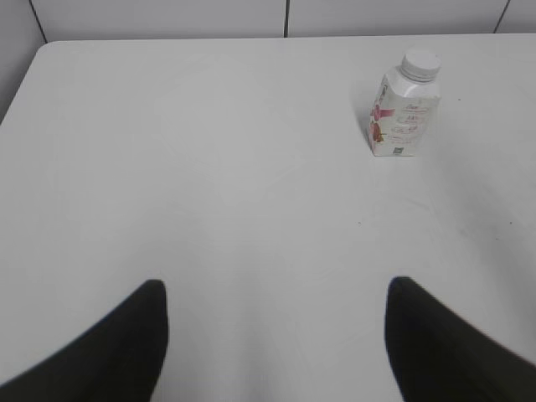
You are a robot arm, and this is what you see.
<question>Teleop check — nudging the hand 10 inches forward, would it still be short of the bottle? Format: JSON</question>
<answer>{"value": true}</answer>
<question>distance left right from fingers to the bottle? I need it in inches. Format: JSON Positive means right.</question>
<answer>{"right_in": 5.8}</answer>
